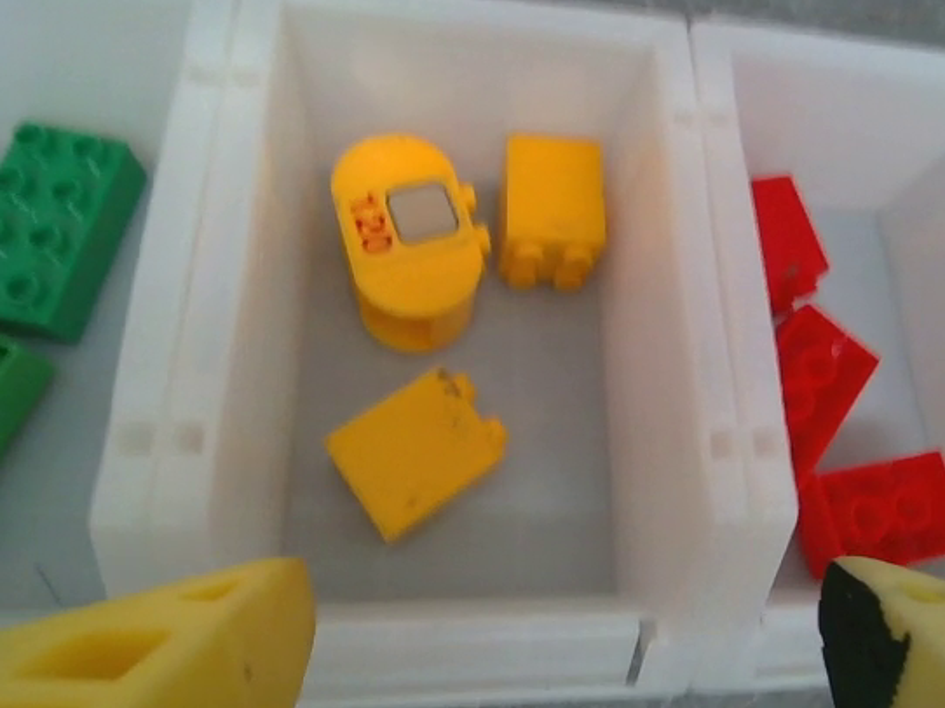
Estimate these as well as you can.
**Measure the sideways offset of the small green plastic brick at (72, 185) from the jaws. Give it in mm. Tell me briefly.**
Should be 148 millimetres left.

**camera view, up or down, to get the fingers pointed at the small green plastic brick at (72, 185)
Tell me briefly.**
Needs to go up.

**Distance from the jaw tips to the small green plastic brick at (72, 185) along the approach axis (mm)? Tell me briefly.**
134 millimetres more.

